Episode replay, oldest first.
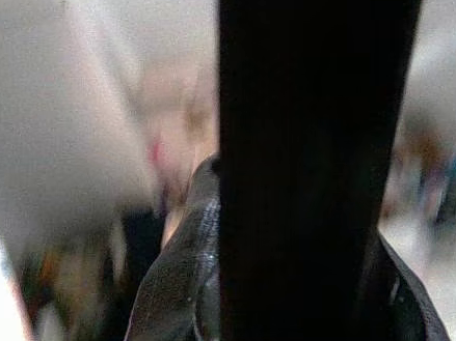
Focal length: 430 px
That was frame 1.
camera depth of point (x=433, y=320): 0.062 m
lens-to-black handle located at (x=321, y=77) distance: 0.053 m
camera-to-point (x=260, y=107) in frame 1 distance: 0.054 m
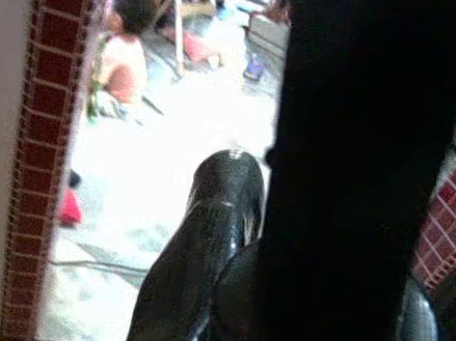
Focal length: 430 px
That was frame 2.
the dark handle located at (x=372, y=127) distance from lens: 0.050 m
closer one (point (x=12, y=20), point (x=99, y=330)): point (x=12, y=20)
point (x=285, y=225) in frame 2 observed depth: 0.056 m
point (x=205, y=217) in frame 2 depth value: 0.077 m
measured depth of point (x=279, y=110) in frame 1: 0.053 m
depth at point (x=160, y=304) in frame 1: 0.060 m
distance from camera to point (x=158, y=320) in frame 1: 0.058 m
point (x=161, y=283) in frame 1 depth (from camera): 0.062 m
